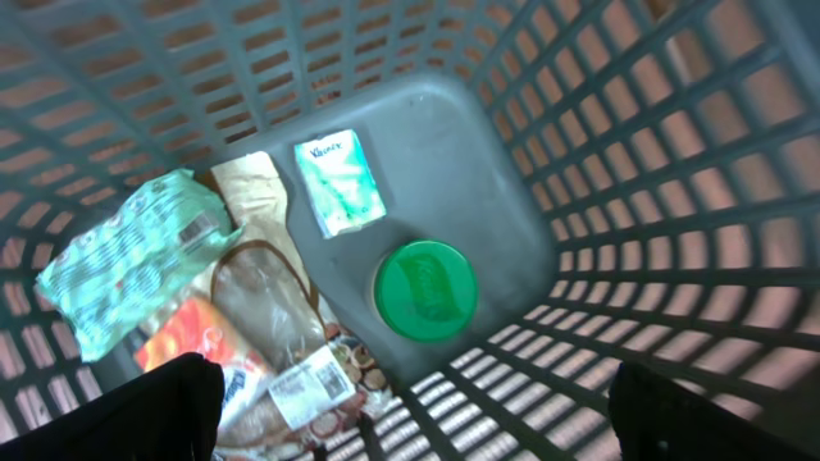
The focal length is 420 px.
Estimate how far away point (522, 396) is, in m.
0.239
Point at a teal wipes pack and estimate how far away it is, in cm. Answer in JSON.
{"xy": [126, 264], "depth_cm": 26.9}
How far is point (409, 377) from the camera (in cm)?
33.2
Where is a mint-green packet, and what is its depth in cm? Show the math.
Pixel: (342, 191)
Edges: (325, 137), (355, 229)
Span in the image = sqrt((355 - 325)**2 + (229 - 137)**2) = 97 px
Actual span ~ 7.6 cm
Depth = focal length * actual span / span in the image = 420 * 7.6 / 97 = 32.9 cm
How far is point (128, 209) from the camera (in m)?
0.282
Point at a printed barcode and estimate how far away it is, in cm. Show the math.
Pixel: (203, 224)
Edges: (179, 238), (212, 218)
Span in the image = sqrt((212 - 179)**2 + (238 - 218)**2) = 39 px
Actual span ~ 2.4 cm
Depth = focal length * actual span / span in the image = 420 * 2.4 / 39 = 25.8 cm
